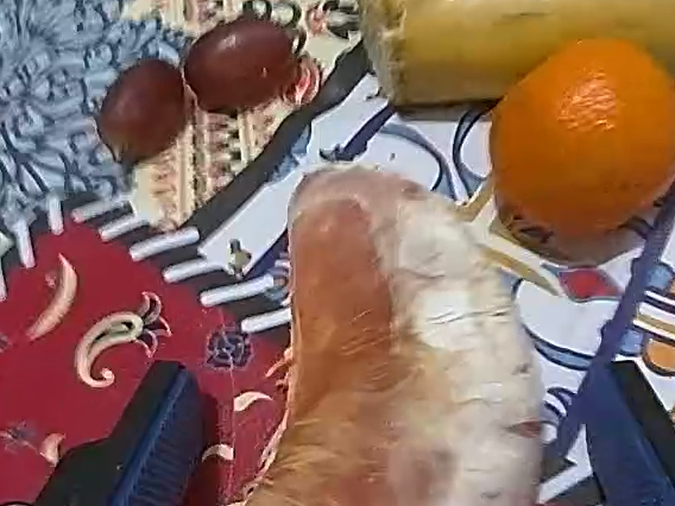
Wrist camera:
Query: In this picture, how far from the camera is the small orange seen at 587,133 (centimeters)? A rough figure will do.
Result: 12 centimeters
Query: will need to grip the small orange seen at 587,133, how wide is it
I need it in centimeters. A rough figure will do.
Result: 4 centimeters
